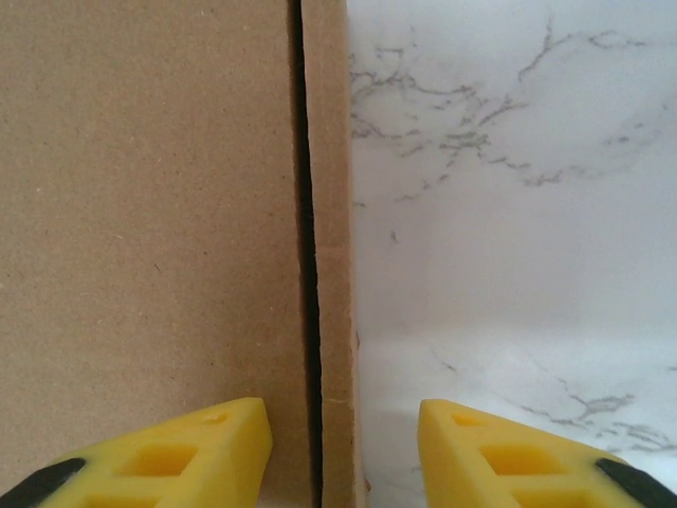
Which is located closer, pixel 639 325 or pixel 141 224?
pixel 141 224

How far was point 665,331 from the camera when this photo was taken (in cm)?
12.6

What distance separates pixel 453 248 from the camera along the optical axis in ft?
0.436

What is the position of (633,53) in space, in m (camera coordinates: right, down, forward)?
(0.088, -0.061, 0.122)

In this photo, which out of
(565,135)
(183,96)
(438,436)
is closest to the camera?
(438,436)

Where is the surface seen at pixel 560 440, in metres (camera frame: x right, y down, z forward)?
(0.038, 0.031, 0.070)

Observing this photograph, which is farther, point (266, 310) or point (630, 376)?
point (630, 376)

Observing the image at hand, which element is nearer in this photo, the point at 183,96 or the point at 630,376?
the point at 183,96

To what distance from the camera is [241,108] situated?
0.318 feet

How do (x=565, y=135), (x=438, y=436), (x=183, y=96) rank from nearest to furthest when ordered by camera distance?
(x=438, y=436) < (x=183, y=96) < (x=565, y=135)

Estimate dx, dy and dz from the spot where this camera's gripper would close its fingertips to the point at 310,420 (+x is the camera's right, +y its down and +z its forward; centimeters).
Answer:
(-0.7, 0.4, 0.9)

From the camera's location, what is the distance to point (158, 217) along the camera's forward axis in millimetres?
102

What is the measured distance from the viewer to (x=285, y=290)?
0.325 feet

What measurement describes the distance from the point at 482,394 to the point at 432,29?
117mm

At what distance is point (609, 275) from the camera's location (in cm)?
12.7

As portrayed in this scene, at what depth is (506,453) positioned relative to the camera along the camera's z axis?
7.0 cm

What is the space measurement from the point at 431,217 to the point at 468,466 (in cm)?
8.4

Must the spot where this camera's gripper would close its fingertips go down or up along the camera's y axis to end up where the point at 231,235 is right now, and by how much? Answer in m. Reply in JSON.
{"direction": "up", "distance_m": 0.041}

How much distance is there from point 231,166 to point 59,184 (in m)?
0.047

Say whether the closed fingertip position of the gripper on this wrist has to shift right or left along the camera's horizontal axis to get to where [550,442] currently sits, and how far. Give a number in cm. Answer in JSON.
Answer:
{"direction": "right", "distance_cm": 3.5}

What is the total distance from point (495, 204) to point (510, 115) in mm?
28

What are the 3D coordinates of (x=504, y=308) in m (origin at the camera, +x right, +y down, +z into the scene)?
(0.053, 0.016, 0.132)

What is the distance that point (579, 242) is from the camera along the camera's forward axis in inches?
5.03

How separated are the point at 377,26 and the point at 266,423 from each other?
12.1 centimetres

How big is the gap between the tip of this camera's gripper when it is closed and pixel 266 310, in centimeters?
3.0

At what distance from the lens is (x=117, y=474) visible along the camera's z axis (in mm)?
61

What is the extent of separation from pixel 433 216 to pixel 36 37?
118mm
